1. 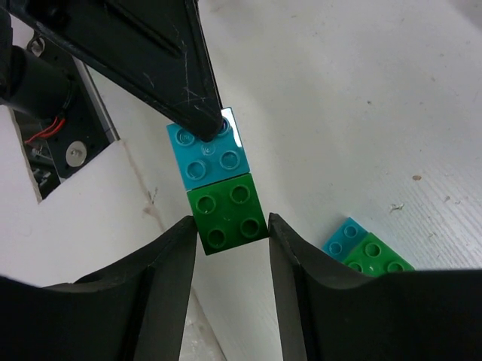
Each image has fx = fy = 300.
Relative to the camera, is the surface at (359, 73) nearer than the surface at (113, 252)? yes
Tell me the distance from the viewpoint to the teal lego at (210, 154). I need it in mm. The distance between the camera and the teal lego at (210, 154) comes out to 134 mm.
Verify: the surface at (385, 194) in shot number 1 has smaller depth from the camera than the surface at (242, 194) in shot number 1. no
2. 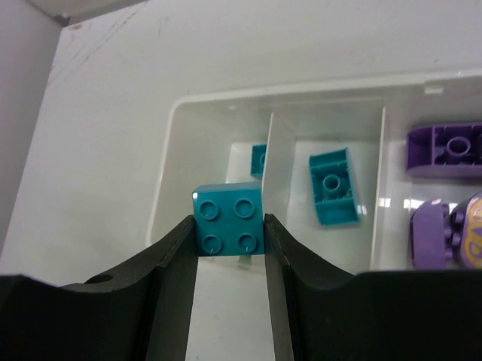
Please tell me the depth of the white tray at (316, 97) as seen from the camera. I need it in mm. From the viewpoint of this photo, the white tray at (316, 97) is 215 mm away.
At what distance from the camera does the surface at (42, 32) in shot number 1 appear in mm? The distance between the lens and the surface at (42, 32) in shot number 1 is 105 mm.
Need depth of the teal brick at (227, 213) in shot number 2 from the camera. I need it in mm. Relative to the camera, the teal brick at (227, 213) in shot number 2 sits at a depth of 135 mm.
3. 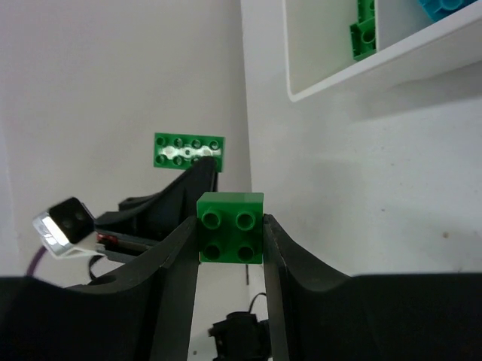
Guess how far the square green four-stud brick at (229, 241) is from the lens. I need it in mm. The square green four-stud brick at (229, 241) has a depth from the camera of 141 mm.
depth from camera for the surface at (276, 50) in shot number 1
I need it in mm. By my estimate, the surface at (276, 50) in shot number 1 is 276 mm from the camera.
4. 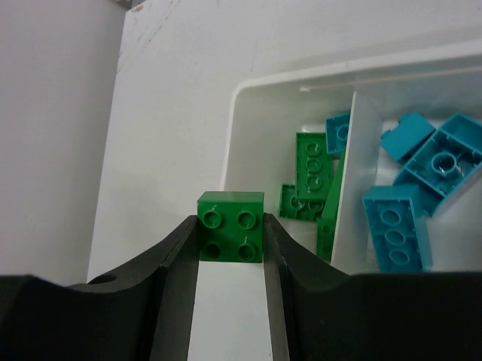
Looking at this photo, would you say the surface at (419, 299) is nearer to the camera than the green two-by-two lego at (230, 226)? yes
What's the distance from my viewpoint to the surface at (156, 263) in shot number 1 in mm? By my estimate, the surface at (156, 263) in shot number 1 is 87 mm from the camera.
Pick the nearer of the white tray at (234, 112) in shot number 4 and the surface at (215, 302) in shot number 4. From the camera's viewpoint, the closer of the white tray at (234, 112) in shot number 4 and the surface at (215, 302) in shot number 4 is the white tray at (234, 112) in shot number 4.
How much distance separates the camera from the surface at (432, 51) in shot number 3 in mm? Seen from the camera, the surface at (432, 51) in shot number 3 lies at a depth of 148 mm.
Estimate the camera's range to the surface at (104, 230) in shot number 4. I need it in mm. By my estimate, the surface at (104, 230) in shot number 4 is 573 mm from the camera.
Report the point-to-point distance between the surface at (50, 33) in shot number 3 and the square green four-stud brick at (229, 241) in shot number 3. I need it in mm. A string stretched from the surface at (50, 33) in shot number 3 to the square green four-stud brick at (229, 241) in shot number 3 would measure 761 mm.
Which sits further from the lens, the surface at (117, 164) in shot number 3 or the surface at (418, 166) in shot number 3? Of the surface at (418, 166) in shot number 3 and the surface at (117, 164) in shot number 3, the more remote from the camera is the surface at (117, 164) in shot number 3.
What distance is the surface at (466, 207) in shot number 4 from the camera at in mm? In camera coordinates, the surface at (466, 207) in shot number 4 has a depth of 203 mm.
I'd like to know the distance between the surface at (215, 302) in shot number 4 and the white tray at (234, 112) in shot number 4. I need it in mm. The real-world distance between the surface at (215, 302) in shot number 4 and the white tray at (234, 112) in shot number 4 is approximately 237 mm.
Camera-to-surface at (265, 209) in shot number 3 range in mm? The surface at (265, 209) in shot number 3 sits 660 mm from the camera.
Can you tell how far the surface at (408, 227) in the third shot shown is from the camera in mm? The camera is separated from the surface at (408, 227) in the third shot shown by 271 mm.
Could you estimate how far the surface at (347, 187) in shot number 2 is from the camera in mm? The distance between the lens and the surface at (347, 187) in shot number 2 is 233 mm.
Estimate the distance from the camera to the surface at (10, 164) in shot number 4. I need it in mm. Along the camera's viewing axis, the surface at (10, 164) in shot number 4 is 551 mm out.
